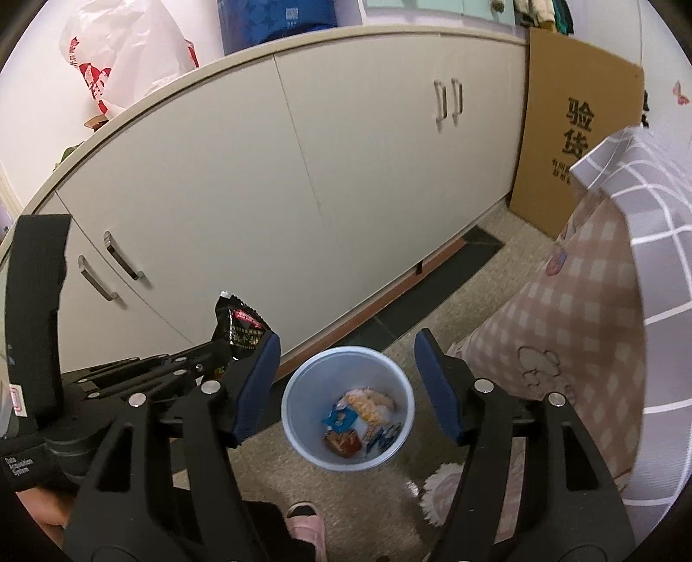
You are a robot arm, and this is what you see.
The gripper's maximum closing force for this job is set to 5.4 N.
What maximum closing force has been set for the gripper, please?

5.4 N.

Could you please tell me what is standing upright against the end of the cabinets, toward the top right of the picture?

It is a brown cardboard sheet or box with dark Chinese characters printed on it.

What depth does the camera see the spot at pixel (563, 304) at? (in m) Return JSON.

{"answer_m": 0.130}

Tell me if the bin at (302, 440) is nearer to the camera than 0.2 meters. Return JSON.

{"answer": false}

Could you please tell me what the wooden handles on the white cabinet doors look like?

They're metal, not wooden: slim, silvery bars.

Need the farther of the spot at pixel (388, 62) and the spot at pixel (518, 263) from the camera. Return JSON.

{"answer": "spot at pixel (518, 263)"}

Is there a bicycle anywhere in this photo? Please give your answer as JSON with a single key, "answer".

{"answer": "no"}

